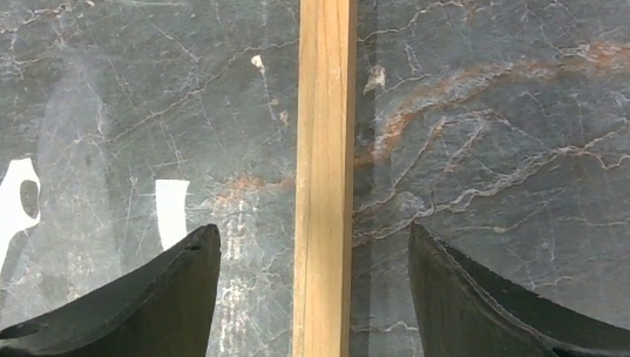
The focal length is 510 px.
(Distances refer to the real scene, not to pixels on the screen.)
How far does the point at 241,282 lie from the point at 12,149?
0.129m

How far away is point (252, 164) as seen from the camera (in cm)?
20.3

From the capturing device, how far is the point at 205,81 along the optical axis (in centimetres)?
20.8

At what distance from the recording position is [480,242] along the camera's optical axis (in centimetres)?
17.9

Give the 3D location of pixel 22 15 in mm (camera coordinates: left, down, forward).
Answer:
(135, -75, 233)

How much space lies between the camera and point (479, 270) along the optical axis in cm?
10.5

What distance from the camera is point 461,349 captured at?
9.6cm

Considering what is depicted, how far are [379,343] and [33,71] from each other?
0.638 ft

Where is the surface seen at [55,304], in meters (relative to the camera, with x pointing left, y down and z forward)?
(0.118, 0.058, 0.230)

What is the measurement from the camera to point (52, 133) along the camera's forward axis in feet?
0.753

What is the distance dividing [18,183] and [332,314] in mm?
160

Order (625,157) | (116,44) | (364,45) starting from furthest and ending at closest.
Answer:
(116,44) > (364,45) > (625,157)

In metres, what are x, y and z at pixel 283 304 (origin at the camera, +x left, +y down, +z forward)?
(0.012, 0.050, 0.200)

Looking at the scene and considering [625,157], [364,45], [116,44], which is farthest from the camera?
[116,44]

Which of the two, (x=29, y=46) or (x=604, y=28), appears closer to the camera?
(x=604, y=28)

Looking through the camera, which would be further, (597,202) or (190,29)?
(190,29)

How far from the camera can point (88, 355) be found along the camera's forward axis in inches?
2.60

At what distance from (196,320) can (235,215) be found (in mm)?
86

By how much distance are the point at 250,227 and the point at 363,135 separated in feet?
0.190

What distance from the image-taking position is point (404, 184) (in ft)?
0.612

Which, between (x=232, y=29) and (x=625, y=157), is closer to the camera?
(x=625, y=157)

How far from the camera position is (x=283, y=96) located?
0.652ft

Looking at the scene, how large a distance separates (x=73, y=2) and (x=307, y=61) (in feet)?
0.378
